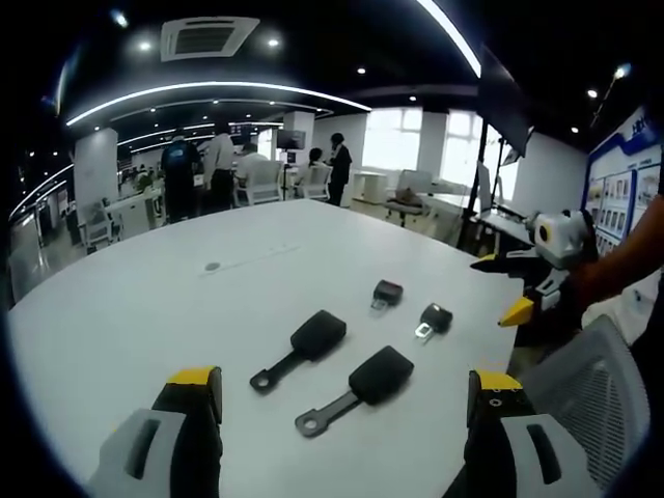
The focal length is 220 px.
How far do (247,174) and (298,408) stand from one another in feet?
8.824

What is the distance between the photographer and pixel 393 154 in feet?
14.495

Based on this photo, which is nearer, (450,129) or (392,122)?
(450,129)

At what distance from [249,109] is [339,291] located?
6.453m

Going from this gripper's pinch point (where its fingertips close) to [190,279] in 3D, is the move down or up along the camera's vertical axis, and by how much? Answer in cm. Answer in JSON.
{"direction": "up", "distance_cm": 3.5}

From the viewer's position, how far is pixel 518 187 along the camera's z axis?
2724 millimetres

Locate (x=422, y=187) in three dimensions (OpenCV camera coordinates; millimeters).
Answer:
(1140, -1153, 2802)

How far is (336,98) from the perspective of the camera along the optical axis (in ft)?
12.951

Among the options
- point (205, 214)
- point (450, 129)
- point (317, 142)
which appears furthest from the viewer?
point (317, 142)

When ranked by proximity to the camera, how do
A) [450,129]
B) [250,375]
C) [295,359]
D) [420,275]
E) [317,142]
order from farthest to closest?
[317,142]
[450,129]
[420,275]
[295,359]
[250,375]

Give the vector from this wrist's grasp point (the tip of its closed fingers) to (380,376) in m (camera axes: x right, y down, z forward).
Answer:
(0.042, 0.067, 0.119)

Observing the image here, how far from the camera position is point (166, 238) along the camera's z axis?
64.3 centimetres

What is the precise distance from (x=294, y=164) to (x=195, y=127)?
3.809m

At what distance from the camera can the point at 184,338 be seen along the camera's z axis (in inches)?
10.76

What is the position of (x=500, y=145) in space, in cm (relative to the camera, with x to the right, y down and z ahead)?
(121.3, -94.4, 115.7)

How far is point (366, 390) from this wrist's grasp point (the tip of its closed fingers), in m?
0.135

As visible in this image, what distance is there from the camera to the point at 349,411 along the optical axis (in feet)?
0.705

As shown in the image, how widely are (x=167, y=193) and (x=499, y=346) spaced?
305.0cm

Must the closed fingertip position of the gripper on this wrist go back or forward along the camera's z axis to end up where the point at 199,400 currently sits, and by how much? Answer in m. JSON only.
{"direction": "back", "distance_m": 0.050}

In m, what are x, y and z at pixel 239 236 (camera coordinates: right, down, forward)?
(-0.342, -0.111, 0.674)

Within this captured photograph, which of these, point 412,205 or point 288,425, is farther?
point 412,205

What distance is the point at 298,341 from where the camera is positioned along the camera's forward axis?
28.3cm

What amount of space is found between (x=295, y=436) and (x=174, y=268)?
512 mm

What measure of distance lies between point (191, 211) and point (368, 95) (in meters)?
4.219

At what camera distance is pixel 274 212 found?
3.184 ft

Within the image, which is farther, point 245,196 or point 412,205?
point 412,205

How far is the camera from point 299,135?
339.3 centimetres
